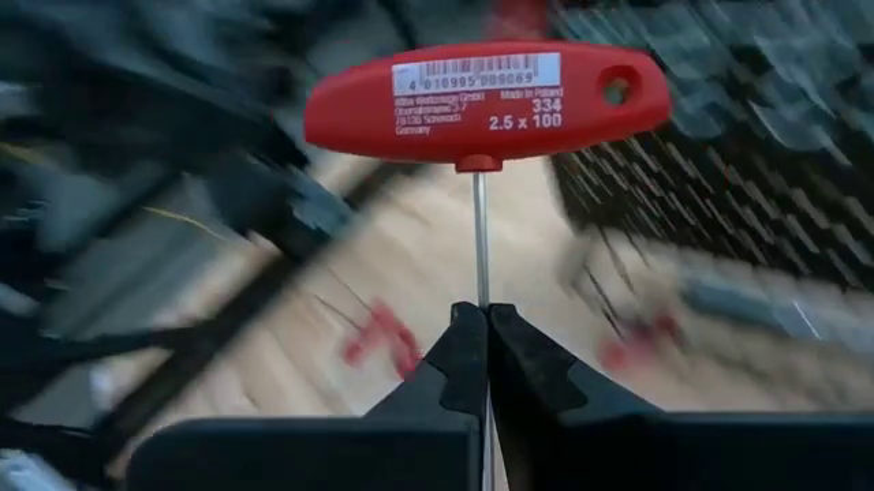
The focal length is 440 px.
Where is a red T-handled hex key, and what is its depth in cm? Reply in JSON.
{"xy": [485, 102], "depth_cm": 9.8}
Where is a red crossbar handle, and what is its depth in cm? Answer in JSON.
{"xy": [410, 102], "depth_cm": 10.0}
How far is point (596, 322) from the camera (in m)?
0.401
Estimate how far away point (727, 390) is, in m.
0.328
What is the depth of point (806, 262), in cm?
29.1
